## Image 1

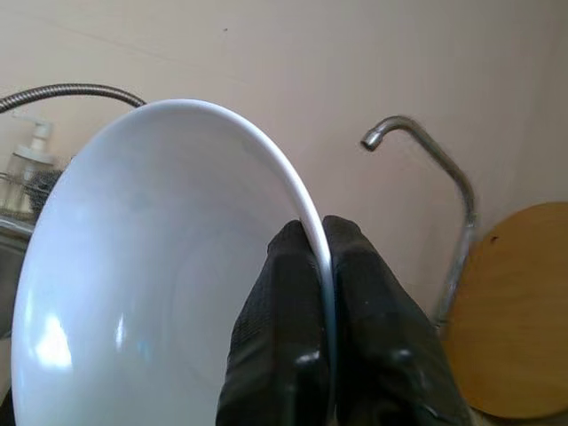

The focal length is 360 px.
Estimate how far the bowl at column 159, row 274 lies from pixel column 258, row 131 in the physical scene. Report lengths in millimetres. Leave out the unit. 89
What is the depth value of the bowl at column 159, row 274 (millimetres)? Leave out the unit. 153
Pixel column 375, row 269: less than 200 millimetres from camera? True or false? True.
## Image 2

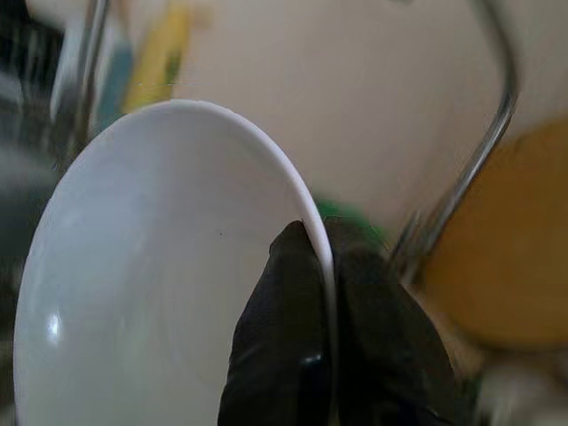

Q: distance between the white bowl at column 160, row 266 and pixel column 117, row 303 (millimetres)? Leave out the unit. 24
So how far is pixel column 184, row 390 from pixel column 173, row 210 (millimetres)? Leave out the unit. 72
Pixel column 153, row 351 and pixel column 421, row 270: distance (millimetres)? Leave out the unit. 399
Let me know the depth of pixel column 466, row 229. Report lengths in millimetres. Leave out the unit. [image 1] 513
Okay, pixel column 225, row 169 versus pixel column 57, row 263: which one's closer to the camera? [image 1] pixel column 225, row 169
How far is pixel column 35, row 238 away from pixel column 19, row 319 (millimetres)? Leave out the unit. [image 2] 33
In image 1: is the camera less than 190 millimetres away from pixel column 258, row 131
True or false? True.
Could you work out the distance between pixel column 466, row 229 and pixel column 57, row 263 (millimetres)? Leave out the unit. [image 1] 509
